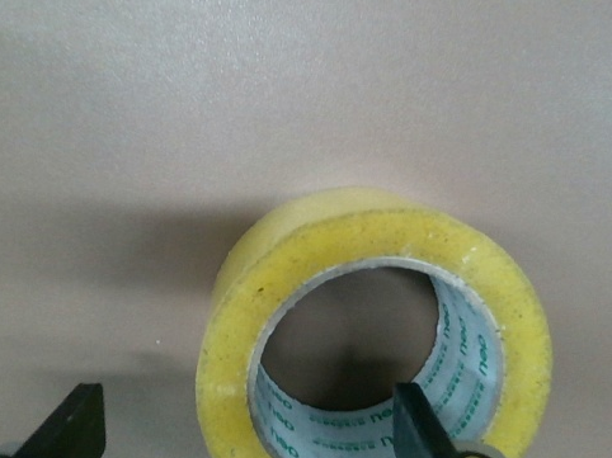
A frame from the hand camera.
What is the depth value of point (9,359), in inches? 7 in
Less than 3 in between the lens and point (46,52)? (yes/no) No
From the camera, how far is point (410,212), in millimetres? 135 mm
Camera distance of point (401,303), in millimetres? 194 mm
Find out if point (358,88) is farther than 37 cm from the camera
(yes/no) No
